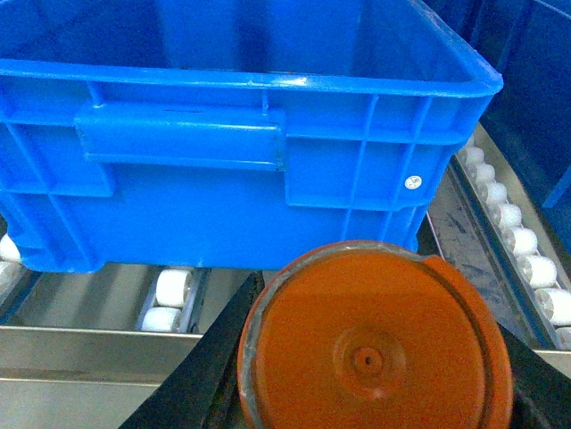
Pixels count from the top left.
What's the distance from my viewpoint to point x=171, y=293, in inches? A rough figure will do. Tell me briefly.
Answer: The range from the camera to point x=171, y=293 is 11 inches.
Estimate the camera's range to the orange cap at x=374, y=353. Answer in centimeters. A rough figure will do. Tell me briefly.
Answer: The z-distance from the camera to the orange cap at x=374, y=353 is 6 centimeters.
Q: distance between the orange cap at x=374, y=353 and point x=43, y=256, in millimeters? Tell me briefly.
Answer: Measured in 3D, the distance from the orange cap at x=374, y=353 to point x=43, y=256 is 273 millimeters.
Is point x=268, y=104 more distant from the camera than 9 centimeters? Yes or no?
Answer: Yes
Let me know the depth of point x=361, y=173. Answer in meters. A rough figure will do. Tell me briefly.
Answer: Seen from the camera, point x=361, y=173 lies at a depth of 0.20 meters.
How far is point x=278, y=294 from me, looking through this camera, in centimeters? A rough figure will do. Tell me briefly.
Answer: Point x=278, y=294 appears at a camera distance of 7 centimeters.
